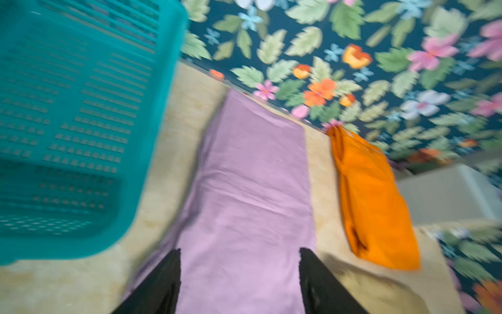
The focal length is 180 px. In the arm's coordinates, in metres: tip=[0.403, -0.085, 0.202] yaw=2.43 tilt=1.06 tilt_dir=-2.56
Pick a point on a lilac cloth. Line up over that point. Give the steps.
Lilac cloth: at (241, 230)
Going straight down, the gripper lands at: (186, 261)
Gap right in the image ≈ 0.080 m
Gap up in the image ≈ 0.042 m
Image right, in the arm's axes = (cos(yaw), sin(yaw)) = (cos(2.43), sin(2.43)) = (-0.757, 0.653)
Image up, in the arm's axes = (-sin(yaw), cos(yaw)) = (-0.653, -0.757)
Move = gap right × image right + gap up × image up = 0.080 × (-0.757, 0.653) + 0.042 × (-0.653, -0.757) = (-0.088, 0.020) m
Goal = tip + move = (0.403, -0.085) + (-0.088, 0.020) = (0.315, -0.065) m
Distance to move = √((-0.088)² + 0.020²) = 0.090 m
Lined up before moving (within 0.02 m)? 0.090 ≥ 0.02, so no
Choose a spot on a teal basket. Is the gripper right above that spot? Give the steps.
Teal basket: at (89, 56)
Going straight down, the gripper lands at: (186, 261)
Gap right in the image ≈ -0.205 m
Gap up in the image ≈ 0.283 m
Image right, in the arm's axes = (cos(yaw), sin(yaw)) = (cos(2.43), sin(2.43)) = (-0.757, 0.653)
Image up, in the arm's axes = (-sin(yaw), cos(yaw)) = (-0.653, -0.757)
Move = gap right × image right + gap up × image up = -0.205 × (-0.757, 0.653) + 0.283 × (-0.653, -0.757) = (-0.030, -0.348) m
Goal = tip + move = (0.403, -0.085) + (-0.030, -0.348) = (0.373, -0.433) m
Distance to move = √((-0.030)² + (-0.348)²) = 0.349 m
Lined up (within 0.02 m)? 0.349 ≥ 0.02, so no
